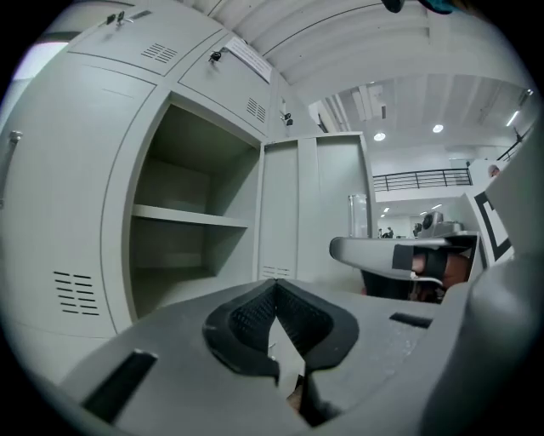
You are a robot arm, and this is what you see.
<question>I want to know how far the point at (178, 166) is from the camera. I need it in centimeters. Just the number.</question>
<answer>47</answer>
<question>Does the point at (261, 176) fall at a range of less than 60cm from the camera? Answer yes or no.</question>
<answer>yes</answer>
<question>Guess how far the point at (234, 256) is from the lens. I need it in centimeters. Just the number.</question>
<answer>38</answer>
